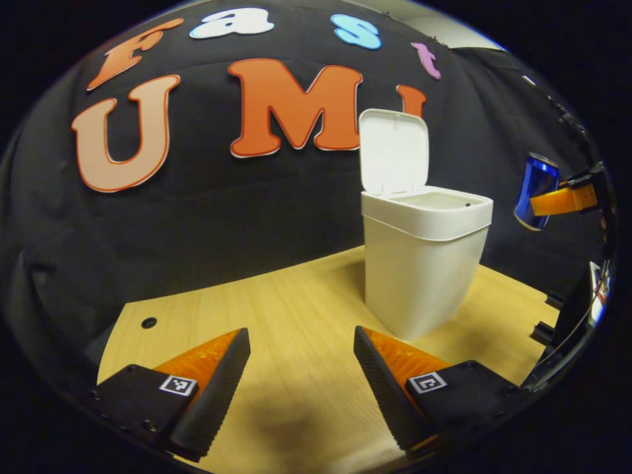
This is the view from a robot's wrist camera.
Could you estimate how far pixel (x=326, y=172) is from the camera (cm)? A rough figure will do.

51

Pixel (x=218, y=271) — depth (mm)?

478

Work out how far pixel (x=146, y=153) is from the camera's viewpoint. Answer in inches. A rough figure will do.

12

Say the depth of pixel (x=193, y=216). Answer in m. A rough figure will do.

0.40

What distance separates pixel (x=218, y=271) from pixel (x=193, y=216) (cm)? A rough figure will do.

17

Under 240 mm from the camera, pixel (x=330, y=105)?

no

